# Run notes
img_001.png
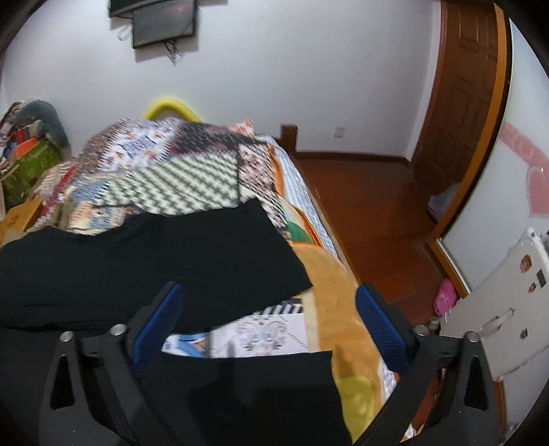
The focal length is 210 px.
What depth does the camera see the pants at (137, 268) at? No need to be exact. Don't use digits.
Twenty-one centimetres.
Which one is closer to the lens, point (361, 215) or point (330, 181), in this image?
Point (361, 215).
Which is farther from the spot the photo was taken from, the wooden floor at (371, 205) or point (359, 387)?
The wooden floor at (371, 205).
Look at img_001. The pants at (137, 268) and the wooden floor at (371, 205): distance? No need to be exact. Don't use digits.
One hundred thirty-four centimetres.
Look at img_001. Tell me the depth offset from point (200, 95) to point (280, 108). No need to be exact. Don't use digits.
Eighteen centimetres.
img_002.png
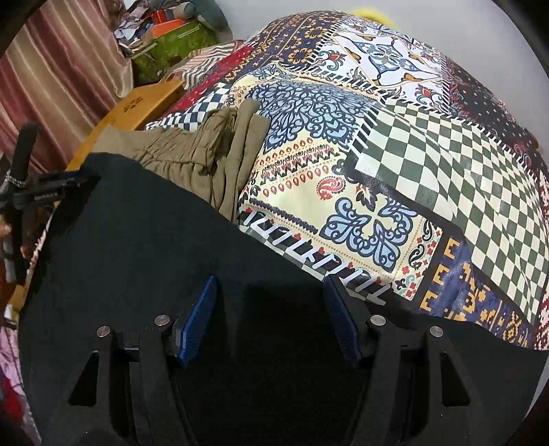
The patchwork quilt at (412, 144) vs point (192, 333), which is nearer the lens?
Point (192, 333).
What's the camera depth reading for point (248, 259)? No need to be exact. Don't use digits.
Twelve centimetres.
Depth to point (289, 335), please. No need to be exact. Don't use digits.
Ten centimetres.
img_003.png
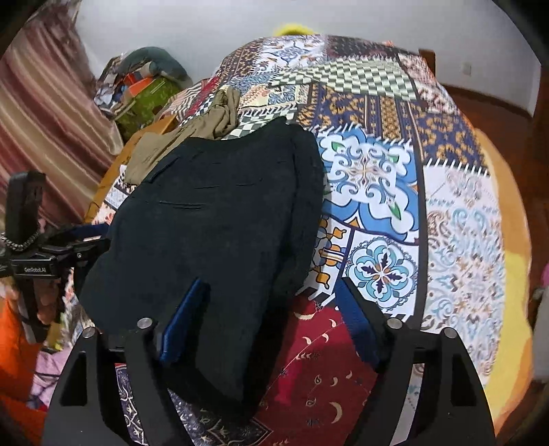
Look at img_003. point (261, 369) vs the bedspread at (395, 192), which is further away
The bedspread at (395, 192).
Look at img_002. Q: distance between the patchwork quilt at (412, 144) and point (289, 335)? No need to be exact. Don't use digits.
Fifteen centimetres.
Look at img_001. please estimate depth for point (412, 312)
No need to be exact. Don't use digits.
Seventy-four centimetres.
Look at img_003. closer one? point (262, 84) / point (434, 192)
Point (434, 192).
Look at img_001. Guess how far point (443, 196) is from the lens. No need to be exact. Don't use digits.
One hundred ten centimetres.
